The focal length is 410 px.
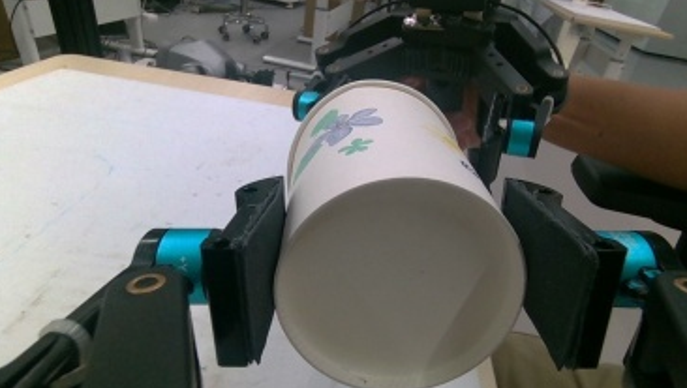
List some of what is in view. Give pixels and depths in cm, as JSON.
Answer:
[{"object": "paper cup", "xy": [400, 261], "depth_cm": 7.9}, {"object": "white mat", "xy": [79, 167], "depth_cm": 35.7}]

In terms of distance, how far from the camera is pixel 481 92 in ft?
0.667

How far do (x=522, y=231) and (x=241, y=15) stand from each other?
3681 mm

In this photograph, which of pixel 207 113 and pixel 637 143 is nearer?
pixel 637 143

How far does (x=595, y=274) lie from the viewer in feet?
0.215

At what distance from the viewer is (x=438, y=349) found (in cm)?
8.5

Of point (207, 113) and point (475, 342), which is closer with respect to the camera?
point (475, 342)

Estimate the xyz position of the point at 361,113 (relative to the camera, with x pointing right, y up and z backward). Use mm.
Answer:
(5, 22, -110)

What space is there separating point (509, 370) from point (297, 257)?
341 mm

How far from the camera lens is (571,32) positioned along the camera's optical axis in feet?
10.166

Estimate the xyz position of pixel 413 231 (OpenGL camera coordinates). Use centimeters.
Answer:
(1.3, -0.7, -7.7)

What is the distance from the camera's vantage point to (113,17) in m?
2.269

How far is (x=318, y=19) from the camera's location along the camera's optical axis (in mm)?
2544

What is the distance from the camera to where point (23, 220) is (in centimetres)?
29.3

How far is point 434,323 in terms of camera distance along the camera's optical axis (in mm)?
83

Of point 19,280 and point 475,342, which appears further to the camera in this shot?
point 19,280

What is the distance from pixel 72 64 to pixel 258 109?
305mm

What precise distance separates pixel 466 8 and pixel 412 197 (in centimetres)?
17.4
